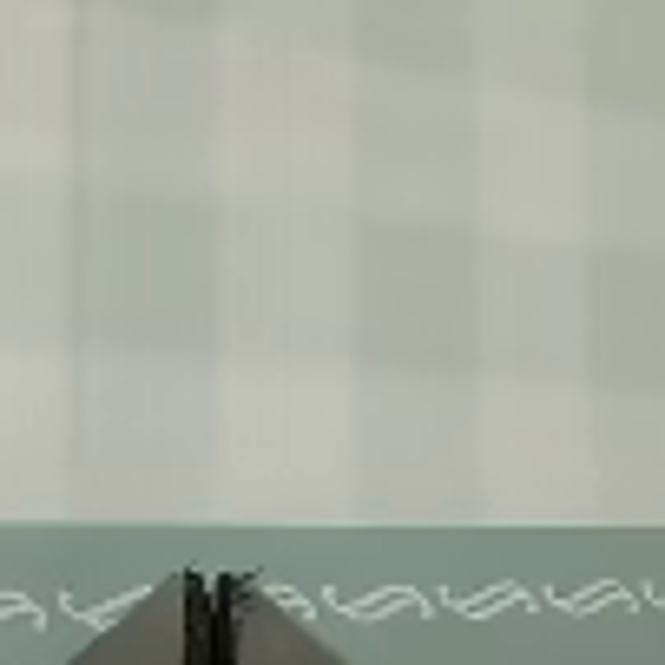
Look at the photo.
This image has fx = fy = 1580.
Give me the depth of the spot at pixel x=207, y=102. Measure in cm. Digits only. 37.2
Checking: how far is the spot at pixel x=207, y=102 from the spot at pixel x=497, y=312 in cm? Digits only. 9.6
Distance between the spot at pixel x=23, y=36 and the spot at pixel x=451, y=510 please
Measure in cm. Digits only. 15.5
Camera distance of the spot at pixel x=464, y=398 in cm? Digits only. 40.3
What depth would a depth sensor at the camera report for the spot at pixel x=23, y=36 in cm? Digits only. 34.8
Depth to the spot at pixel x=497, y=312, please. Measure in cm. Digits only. 41.3
